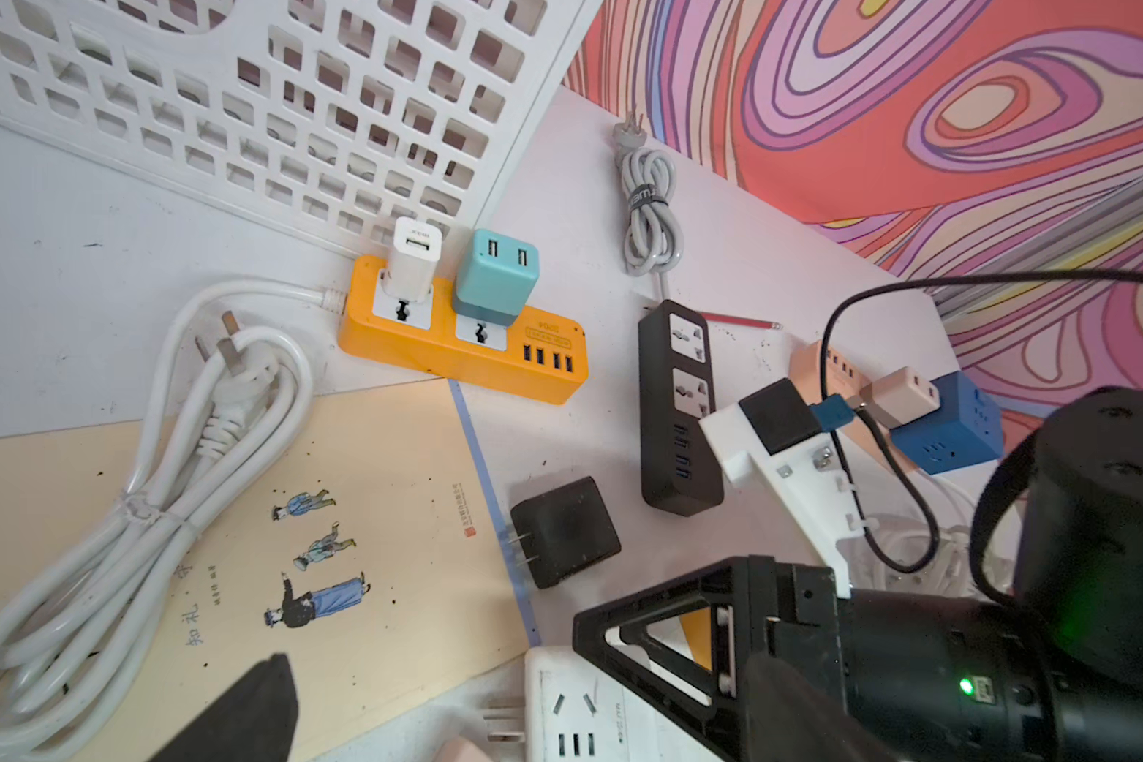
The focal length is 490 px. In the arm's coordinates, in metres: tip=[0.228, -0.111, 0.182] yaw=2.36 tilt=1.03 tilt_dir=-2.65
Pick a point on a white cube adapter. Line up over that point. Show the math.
White cube adapter: at (593, 729)
Where the gripper would land: (355, 689)
Gap right in the image: about 0.100 m
Gap up in the image: about -0.015 m
Image right, in the arm's axes = (cos(yaw), sin(yaw)) = (cos(2.36), sin(2.36)) = (-0.710, 0.704)
Image up, in the arm's axes = (-sin(yaw), cos(yaw)) = (-0.704, -0.710)
Move = gap right * image right + gap up * image up = 0.100 * (-0.710, 0.704) + (-0.015) * (-0.704, -0.710) = (-0.060, 0.081) m
Goal = tip + move = (0.228, -0.111) + (-0.060, 0.081) = (0.168, -0.030) m
Distance to move = sqrt((-0.060)^2 + 0.081^2) = 0.101 m
Lined up before the move (within 0.02 m)? 0.101 >= 0.02, so no
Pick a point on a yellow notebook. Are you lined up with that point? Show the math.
Yellow notebook: at (30, 501)
Where the gripper would land: (355, 689)
Gap right in the image: about -0.144 m
Gap up in the image: about 0.066 m
Image right, in the arm's axes = (cos(yaw), sin(yaw)) = (cos(2.36), sin(2.36)) = (-0.710, 0.704)
Image up, in the arm's axes = (-sin(yaw), cos(yaw)) = (-0.704, -0.710)
Move = gap right * image right + gap up * image up = -0.144 * (-0.710, 0.704) + 0.066 * (-0.704, -0.710) = (0.056, -0.148) m
Goal = tip + move = (0.228, -0.111) + (0.056, -0.148) = (0.284, -0.259) m
Distance to move = sqrt(0.056^2 + (-0.148)^2) = 0.158 m
Lined up (within 0.02 m)? 0.158 >= 0.02, so no
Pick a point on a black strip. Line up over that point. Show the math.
Black strip: at (676, 406)
Where the gripper would land: (355, 689)
Gap right in the image: about 0.199 m
Gap up in the image: about 0.172 m
Image right, in the arm's axes = (cos(yaw), sin(yaw)) = (cos(2.36), sin(2.36)) = (-0.710, 0.704)
Image up, in the arm's axes = (-sin(yaw), cos(yaw)) = (-0.704, -0.710)
Move = gap right * image right + gap up * image up = 0.199 * (-0.710, 0.704) + 0.172 * (-0.704, -0.710) = (-0.262, 0.018) m
Goal = tip + move = (0.228, -0.111) + (-0.262, 0.018) = (-0.034, -0.093) m
Distance to move = sqrt((-0.262)^2 + 0.018^2) = 0.263 m
Lined up before the move (within 0.02 m)? 0.263 >= 0.02, so no
